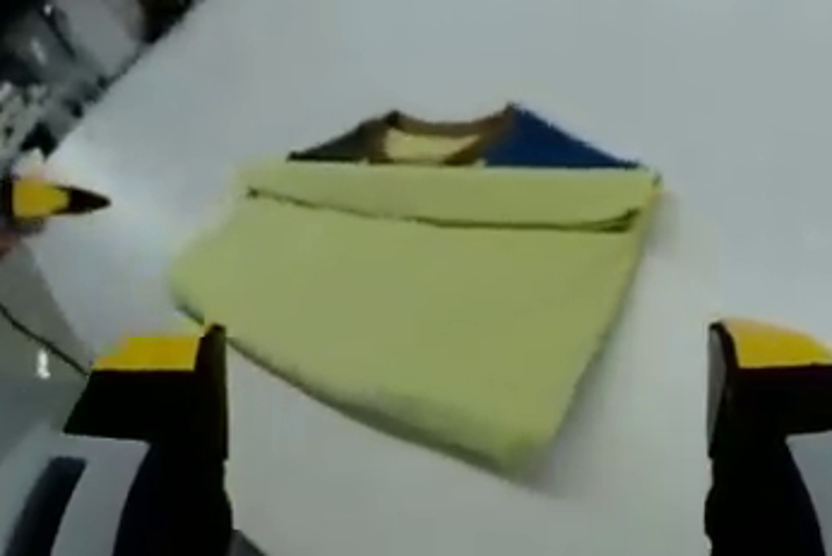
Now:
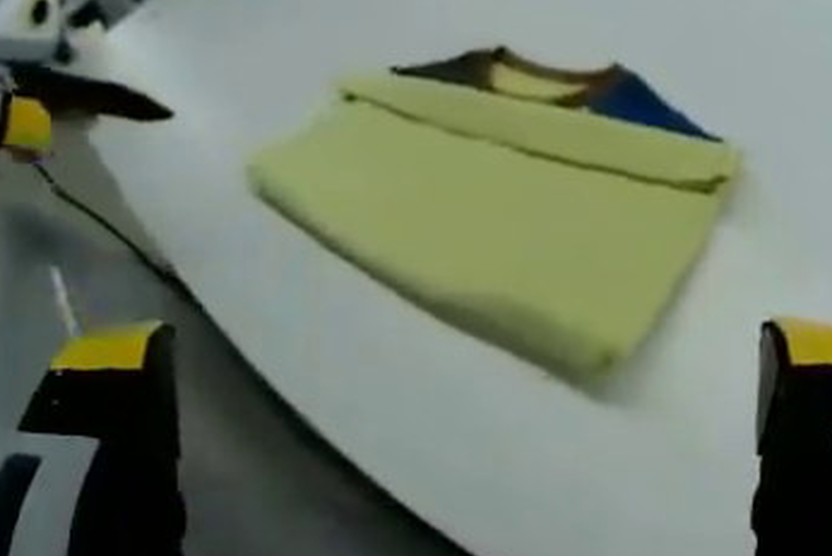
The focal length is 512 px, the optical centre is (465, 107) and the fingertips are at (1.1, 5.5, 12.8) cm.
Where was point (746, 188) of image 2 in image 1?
[668, 212]
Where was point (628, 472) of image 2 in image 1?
out of view
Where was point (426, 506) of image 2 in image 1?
out of view
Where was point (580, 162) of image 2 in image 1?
[482, 223]
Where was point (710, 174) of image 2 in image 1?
[622, 209]
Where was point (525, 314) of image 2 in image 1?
[441, 404]
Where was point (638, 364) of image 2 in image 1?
[565, 440]
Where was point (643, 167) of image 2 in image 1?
[548, 215]
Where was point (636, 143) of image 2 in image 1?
[537, 190]
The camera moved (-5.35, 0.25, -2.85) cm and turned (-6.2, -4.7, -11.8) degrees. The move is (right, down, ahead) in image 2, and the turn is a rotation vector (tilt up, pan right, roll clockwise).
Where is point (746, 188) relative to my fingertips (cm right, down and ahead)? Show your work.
Match in image 1: (668, 212)
Lens distortion: too large to triangulate
Depth by eye ≈ 26.9 cm
Right of the camera ≈ 16.7 cm
Down from the camera ≈ 4.8 cm
Offset = (right, down, depth) − fingertips = (16.7, 4.8, 26.9) − (1.1, 5.5, 12.8) = (15.6, -0.7, 14.1) cm
Would closing now pinch that exact spot? no
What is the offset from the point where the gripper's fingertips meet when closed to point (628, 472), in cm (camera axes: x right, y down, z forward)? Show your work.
Match in image 1: out of view, so can't triangulate
Depth by eye ≈ 17.6 cm
Right of the camera ≈ 7.3 cm
Down from the camera ≈ 16.2 cm
Offset = (right, down, depth) − fingertips = (7.3, 16.2, 17.6) − (1.1, 5.5, 12.8) = (6.2, 10.7, 4.8) cm
Would closing now pinch that exact spot? no
